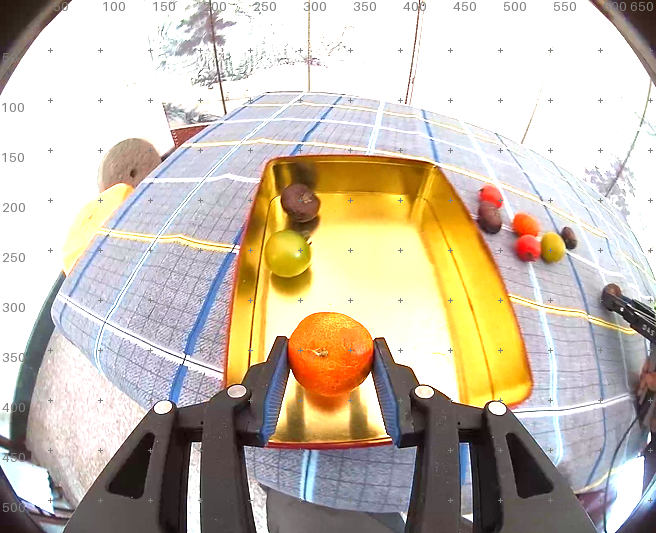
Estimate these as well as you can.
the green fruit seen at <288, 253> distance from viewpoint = 178 millimetres
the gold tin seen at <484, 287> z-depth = 168 millimetres
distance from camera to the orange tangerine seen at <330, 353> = 114 millimetres
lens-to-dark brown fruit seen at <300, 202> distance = 220 millimetres
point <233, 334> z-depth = 127 millimetres
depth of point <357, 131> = 376 millimetres
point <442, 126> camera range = 437 millimetres
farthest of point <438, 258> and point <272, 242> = point <438, 258>
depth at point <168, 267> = 206 millimetres
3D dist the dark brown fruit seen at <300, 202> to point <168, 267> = 141 millimetres
